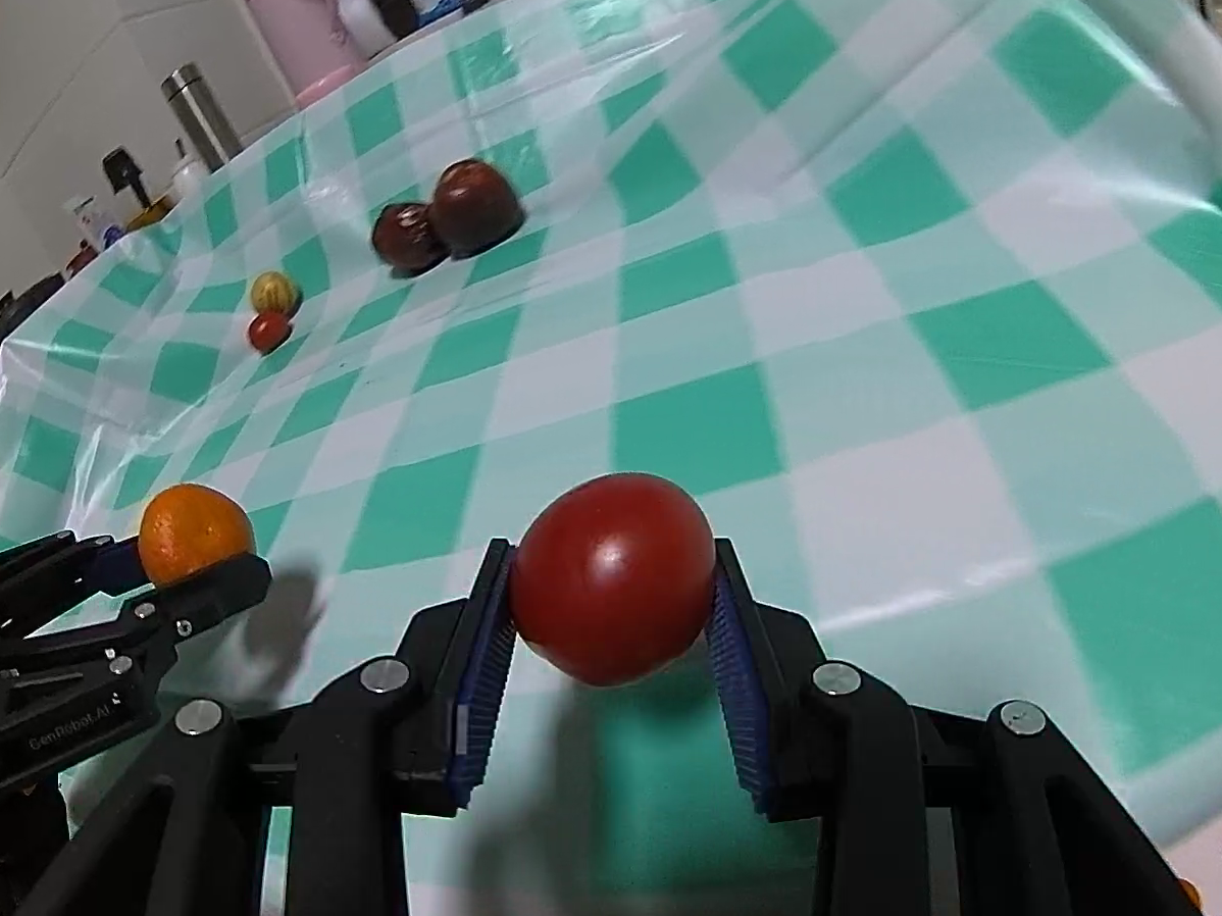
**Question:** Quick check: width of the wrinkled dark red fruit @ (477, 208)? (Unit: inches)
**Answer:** It measures about 2.4 inches.

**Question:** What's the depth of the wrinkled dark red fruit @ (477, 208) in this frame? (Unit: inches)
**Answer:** The wrinkled dark red fruit @ (477, 208) sits about 16.5 inches away.

